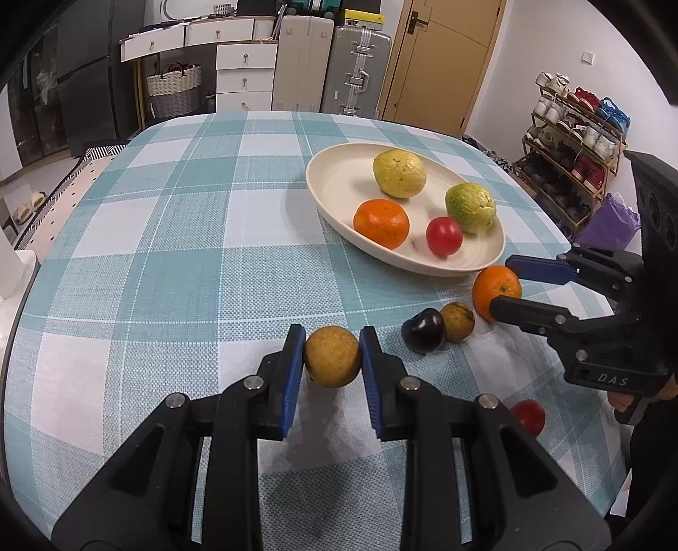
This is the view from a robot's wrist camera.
Operator: How far does the small brown-yellow fruit at pixel 333,356 lie from the point of view of this shot?
Options: 4 in | 9 in
Robot: 4 in
Operator: Between the spot at pixel 112,224 and the spot at pixel 128,162, which is at greater depth?
Options: the spot at pixel 112,224 | the spot at pixel 128,162
Robot: the spot at pixel 128,162
Operator: Which is farther away in this picture, the spot at pixel 401,46 or the spot at pixel 182,207?
Options: the spot at pixel 401,46 | the spot at pixel 182,207
Robot: the spot at pixel 401,46
